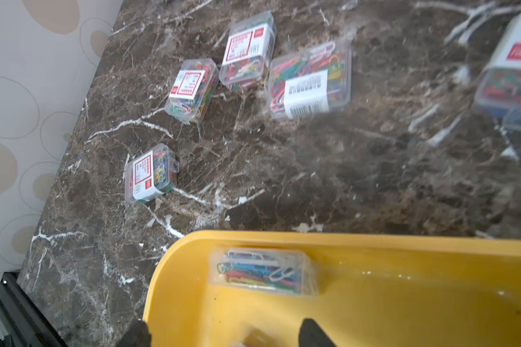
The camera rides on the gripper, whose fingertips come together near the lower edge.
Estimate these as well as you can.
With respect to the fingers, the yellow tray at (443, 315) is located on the right.
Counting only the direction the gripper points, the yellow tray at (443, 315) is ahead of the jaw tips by 0.034 metres.
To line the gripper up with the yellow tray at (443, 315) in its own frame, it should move 0.127 metres right and 0.032 metres down.
